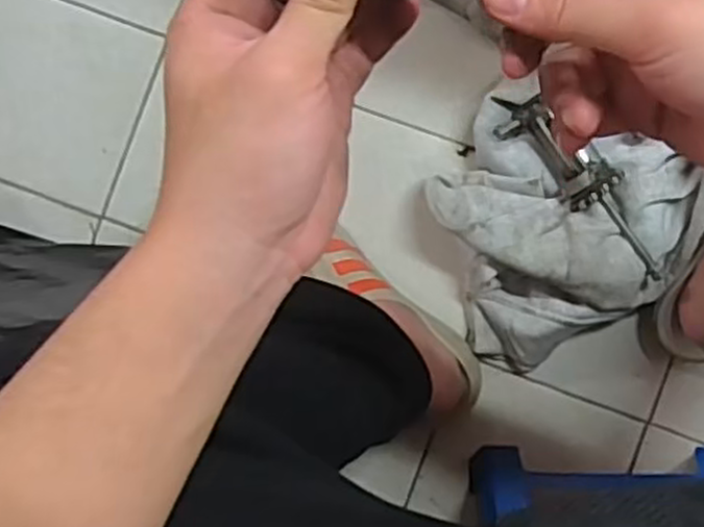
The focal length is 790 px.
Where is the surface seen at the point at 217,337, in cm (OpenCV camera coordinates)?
(-4.5, 2.5, 29.4)

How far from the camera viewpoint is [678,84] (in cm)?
24.2

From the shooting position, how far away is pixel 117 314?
28.3 centimetres

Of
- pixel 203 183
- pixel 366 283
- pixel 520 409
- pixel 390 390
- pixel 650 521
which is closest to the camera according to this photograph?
pixel 203 183

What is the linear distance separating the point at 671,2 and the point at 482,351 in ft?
1.933

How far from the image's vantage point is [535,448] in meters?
0.816

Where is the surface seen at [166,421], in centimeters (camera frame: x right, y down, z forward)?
(-6.2, 5.3, 29.7)

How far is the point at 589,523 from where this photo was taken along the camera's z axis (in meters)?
0.332

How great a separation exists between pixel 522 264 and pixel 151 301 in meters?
0.481

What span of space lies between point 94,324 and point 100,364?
1.3cm

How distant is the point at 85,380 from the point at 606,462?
0.644 metres

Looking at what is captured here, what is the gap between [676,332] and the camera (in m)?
0.725

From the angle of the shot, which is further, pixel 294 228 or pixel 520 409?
pixel 520 409

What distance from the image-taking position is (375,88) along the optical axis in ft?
2.648

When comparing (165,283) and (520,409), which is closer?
(165,283)

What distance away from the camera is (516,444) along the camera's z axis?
81.7 cm

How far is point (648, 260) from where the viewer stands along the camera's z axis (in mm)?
693

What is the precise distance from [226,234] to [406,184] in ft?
1.812

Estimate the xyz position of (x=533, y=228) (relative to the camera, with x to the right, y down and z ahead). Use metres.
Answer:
(0.167, -0.032, 0.711)

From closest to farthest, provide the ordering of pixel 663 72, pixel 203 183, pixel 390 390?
pixel 663 72, pixel 203 183, pixel 390 390

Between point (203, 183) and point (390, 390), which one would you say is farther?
point (390, 390)

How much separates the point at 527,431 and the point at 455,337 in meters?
0.125

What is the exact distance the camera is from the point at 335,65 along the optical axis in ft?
1.076
